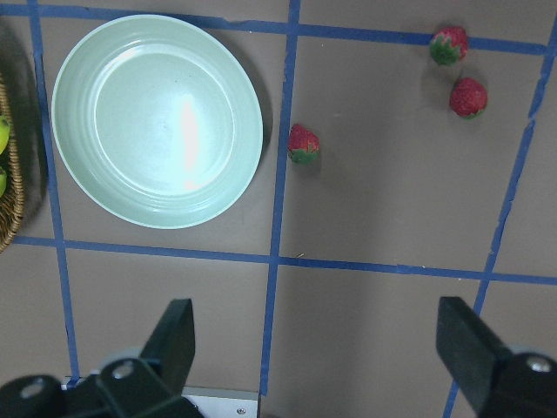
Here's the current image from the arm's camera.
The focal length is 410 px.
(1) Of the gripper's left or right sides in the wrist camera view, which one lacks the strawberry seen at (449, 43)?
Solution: left
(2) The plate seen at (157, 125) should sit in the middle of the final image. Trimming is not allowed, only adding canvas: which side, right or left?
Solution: left
